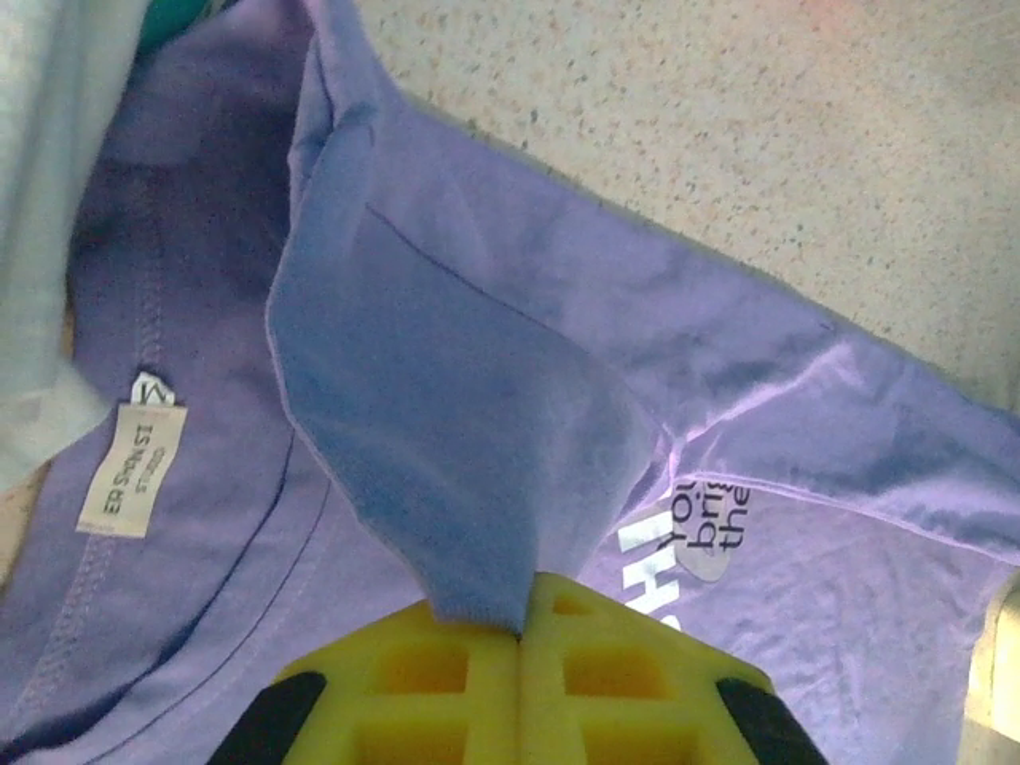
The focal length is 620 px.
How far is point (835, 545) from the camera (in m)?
0.361
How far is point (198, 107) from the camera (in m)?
0.162
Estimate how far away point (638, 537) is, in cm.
27.2
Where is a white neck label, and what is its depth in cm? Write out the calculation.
Pixel: (131, 467)
Opposite edges: (109, 534), (164, 383)
Apparent size = √((164 - 109)² + (534 - 383)²) = 161 px
Physical size ≈ 4.3 cm
Distance = focal length × physical size / apparent size = 620 × 4.3 / 161 = 16.6 cm
